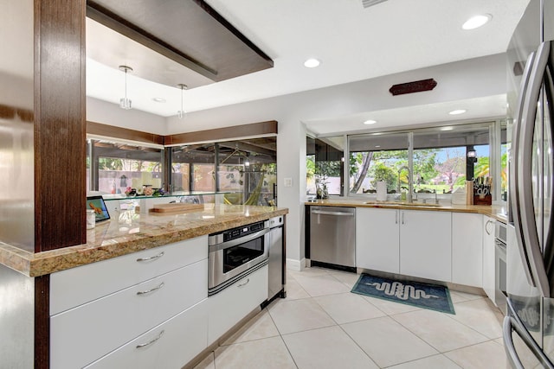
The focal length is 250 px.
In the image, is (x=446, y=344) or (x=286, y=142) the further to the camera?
(x=286, y=142)

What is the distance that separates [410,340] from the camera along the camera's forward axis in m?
1.87

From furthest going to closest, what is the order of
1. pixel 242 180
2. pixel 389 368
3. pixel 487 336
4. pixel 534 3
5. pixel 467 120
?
pixel 242 180, pixel 467 120, pixel 487 336, pixel 389 368, pixel 534 3

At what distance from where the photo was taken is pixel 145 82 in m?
3.17

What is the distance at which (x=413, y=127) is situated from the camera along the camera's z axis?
3455mm

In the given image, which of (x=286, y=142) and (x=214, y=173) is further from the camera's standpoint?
(x=214, y=173)

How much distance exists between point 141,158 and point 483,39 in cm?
502

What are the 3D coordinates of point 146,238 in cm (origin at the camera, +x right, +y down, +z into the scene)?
(-64, 26, 121)

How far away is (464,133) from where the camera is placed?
3240 mm

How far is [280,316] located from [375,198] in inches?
90.8

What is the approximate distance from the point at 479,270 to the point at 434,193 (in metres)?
1.10

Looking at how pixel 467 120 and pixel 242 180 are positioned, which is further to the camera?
pixel 242 180

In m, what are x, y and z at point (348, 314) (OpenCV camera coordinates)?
(0.65, 1.19, 2.24)

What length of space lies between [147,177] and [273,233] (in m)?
1.34

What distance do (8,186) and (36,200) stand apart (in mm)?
300

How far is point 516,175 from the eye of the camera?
934 millimetres

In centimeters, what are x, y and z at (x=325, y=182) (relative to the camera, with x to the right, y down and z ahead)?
(80, -3, 404)

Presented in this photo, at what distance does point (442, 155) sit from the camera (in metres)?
3.34

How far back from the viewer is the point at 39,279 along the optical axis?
2.82 ft

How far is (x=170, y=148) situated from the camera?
4.87 m

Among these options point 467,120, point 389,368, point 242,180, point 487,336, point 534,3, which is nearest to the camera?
point 534,3

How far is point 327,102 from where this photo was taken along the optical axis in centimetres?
320

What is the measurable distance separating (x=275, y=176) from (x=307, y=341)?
227 cm
